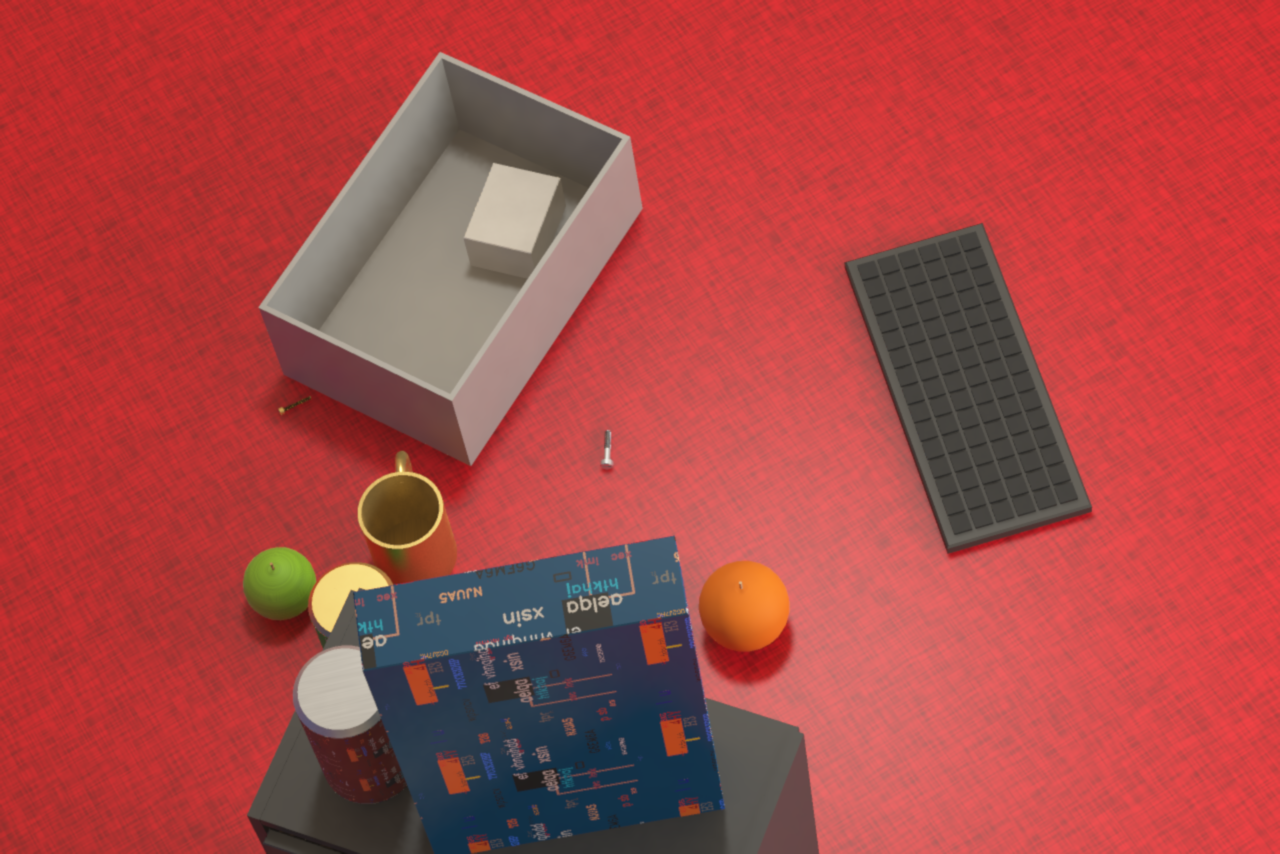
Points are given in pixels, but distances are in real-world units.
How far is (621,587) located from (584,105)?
1.22 m

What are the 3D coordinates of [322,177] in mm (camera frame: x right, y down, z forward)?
(-295, -232, 3220)

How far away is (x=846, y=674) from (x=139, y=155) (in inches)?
33.63

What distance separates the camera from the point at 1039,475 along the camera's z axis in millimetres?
2986

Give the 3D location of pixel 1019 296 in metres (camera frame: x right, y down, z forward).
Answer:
(0.338, -0.116, 3.091)

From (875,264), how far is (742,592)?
369mm

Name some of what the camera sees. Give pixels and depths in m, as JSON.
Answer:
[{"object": "bolt", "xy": [607, 451], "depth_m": 3.045}, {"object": "box", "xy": [543, 696], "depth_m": 2.132}]

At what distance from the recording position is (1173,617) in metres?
2.93

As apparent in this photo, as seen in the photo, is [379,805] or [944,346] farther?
[944,346]

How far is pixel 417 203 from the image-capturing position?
3193 mm

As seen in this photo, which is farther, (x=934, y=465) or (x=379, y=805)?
(x=934, y=465)

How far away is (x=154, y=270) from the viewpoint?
318.8 centimetres

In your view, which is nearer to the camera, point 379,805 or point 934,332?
point 379,805

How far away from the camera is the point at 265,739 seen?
2.95m

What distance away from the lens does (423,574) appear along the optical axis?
2.98 m

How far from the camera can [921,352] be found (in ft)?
10.02

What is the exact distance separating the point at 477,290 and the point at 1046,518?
0.56 m

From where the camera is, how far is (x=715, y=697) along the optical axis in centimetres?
293.4
